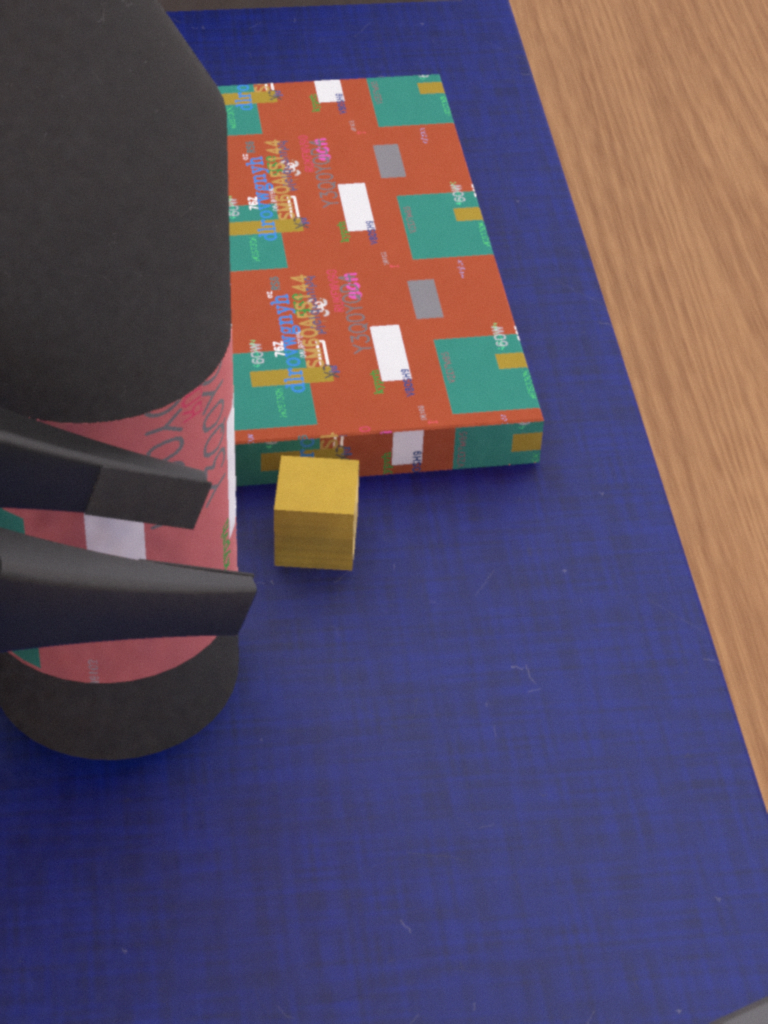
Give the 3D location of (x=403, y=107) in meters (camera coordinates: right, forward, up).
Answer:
(0.009, 0.994, 0.186)

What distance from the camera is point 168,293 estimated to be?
61.5cm

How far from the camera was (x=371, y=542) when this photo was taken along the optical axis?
823mm

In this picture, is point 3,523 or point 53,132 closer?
point 53,132

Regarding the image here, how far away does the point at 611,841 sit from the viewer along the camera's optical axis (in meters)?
0.725

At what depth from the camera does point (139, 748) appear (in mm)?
741

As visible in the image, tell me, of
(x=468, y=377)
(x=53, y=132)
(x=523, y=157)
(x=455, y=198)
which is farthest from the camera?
(x=523, y=157)

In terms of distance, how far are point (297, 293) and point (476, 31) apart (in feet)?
0.853

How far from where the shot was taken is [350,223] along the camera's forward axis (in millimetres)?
929

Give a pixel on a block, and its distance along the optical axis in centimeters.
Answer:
[316, 513], 79.3 centimeters

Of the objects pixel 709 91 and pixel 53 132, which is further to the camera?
pixel 709 91

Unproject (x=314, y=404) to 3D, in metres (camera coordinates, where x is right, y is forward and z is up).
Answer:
(-0.027, 0.844, 0.042)

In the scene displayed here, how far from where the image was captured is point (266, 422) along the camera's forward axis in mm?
835

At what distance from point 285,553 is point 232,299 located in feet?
0.438

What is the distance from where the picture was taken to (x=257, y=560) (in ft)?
2.672

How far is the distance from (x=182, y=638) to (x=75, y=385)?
0.121 meters

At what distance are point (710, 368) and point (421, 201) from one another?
1021 millimetres

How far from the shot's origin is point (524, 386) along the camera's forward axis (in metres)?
0.855
